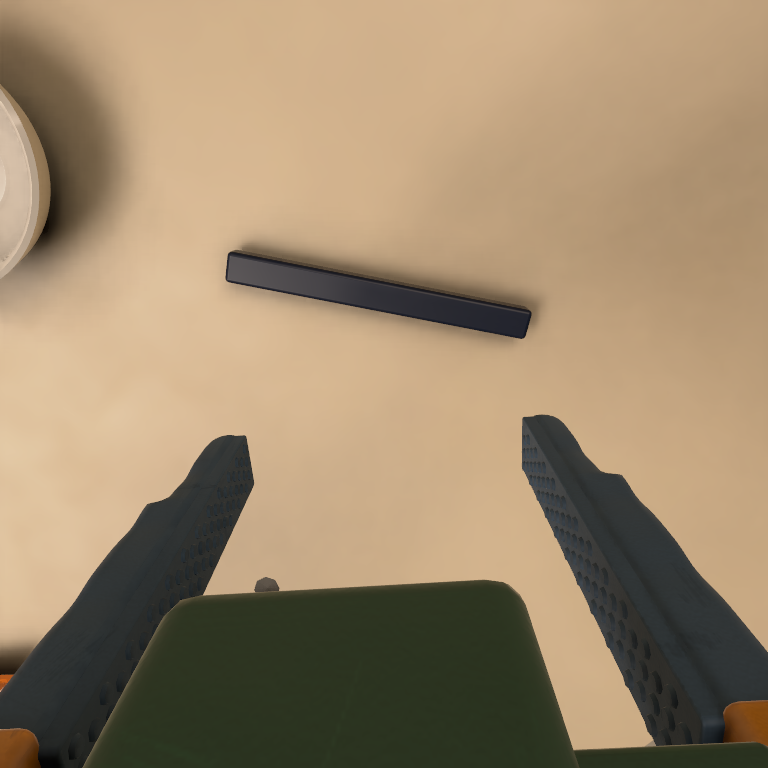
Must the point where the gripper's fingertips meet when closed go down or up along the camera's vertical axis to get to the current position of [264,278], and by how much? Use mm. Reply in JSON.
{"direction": "up", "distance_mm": 67}

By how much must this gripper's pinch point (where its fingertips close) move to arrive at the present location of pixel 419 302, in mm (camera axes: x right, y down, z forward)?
(16, -57, 85)

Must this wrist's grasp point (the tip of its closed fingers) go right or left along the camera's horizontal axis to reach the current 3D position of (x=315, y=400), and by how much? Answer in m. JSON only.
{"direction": "left", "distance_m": 0.035}

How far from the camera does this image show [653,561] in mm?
97

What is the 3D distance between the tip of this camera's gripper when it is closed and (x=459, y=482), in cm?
13.8

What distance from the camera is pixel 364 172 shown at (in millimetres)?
246

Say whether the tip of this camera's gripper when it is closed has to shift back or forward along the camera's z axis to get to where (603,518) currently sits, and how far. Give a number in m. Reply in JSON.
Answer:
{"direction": "back", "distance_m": 0.058}

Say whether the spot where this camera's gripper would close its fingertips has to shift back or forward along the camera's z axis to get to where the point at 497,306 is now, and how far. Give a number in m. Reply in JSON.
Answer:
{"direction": "forward", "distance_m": 0.086}

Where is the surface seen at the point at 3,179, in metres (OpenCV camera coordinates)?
(-0.165, -0.089, 0.242)

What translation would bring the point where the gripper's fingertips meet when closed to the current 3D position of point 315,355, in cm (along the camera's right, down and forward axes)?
(-3.4, -3.4, 10.7)

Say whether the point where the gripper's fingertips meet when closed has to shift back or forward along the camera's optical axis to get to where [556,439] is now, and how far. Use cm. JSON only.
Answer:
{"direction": "back", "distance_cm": 2.2}

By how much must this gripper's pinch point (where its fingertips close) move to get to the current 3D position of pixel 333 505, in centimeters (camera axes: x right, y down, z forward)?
(-2.8, 4.5, 13.4)

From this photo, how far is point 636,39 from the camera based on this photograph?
22.9cm

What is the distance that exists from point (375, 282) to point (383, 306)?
11mm

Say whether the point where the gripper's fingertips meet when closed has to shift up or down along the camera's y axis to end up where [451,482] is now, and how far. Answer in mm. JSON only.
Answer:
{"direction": "down", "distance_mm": 32}

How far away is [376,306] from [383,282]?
0.037 ft

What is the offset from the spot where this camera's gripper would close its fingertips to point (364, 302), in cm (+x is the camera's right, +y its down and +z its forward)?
(-0.9, -5.7, 8.6)

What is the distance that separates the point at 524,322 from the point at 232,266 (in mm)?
134

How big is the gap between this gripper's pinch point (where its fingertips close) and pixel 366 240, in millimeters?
124

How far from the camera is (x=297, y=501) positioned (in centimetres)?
30.1
